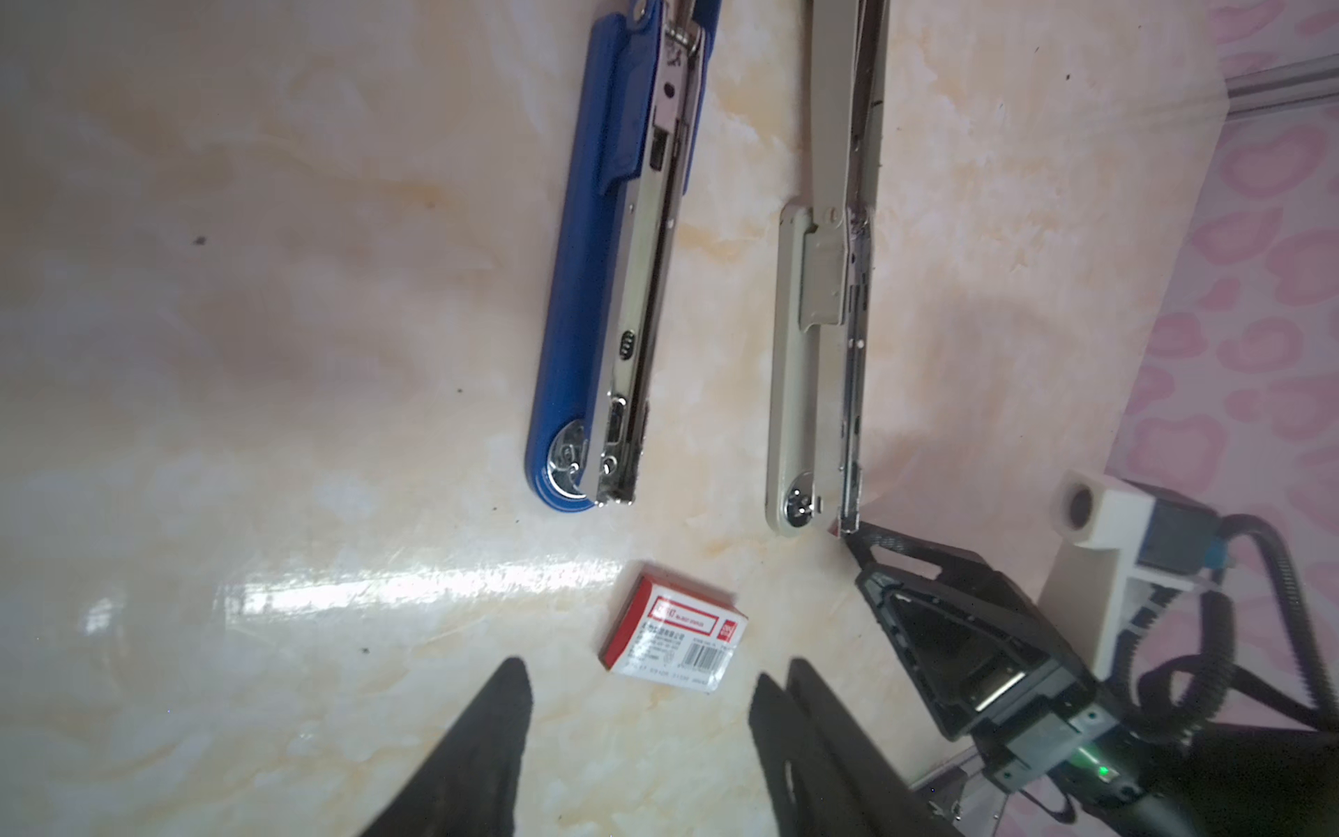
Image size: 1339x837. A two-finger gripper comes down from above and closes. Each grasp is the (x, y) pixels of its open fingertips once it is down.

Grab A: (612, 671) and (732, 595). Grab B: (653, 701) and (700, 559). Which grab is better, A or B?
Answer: B

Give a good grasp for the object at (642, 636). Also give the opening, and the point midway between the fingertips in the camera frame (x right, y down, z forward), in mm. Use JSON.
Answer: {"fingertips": [[644, 695], [707, 568]], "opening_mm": 62, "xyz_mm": [12, 95, 224]}

